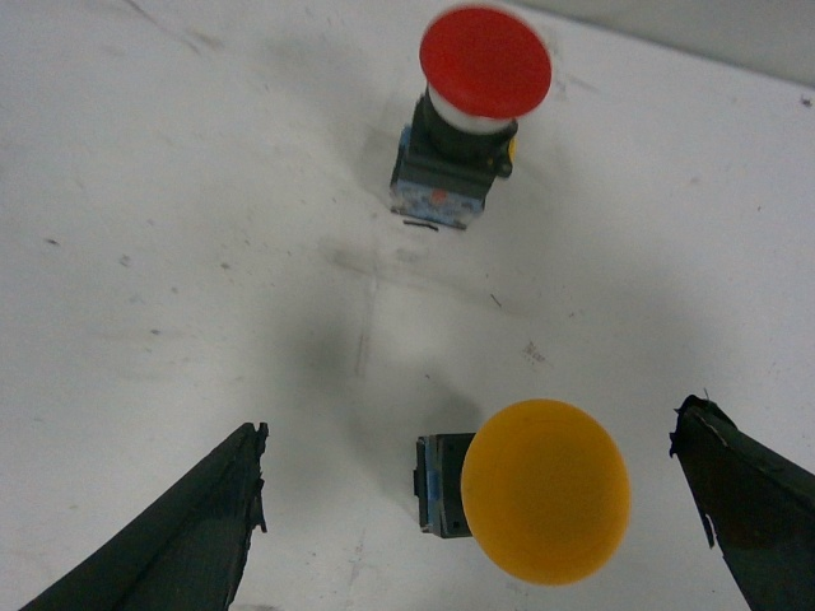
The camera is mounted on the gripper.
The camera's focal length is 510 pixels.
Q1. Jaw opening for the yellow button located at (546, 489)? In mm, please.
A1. 37

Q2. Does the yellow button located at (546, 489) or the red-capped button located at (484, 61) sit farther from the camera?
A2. red-capped button

